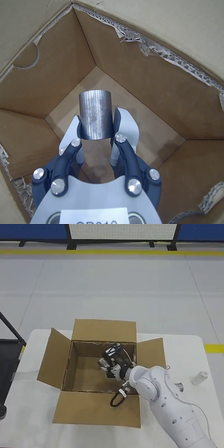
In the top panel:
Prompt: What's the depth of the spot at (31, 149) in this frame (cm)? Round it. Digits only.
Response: 16

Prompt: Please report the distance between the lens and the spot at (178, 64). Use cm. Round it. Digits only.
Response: 11

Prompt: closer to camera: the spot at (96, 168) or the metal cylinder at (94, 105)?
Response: metal cylinder at (94, 105)

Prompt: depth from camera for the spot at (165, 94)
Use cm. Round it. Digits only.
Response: 17

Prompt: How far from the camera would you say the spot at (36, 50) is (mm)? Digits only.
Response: 149

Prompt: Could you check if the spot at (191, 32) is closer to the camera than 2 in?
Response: no

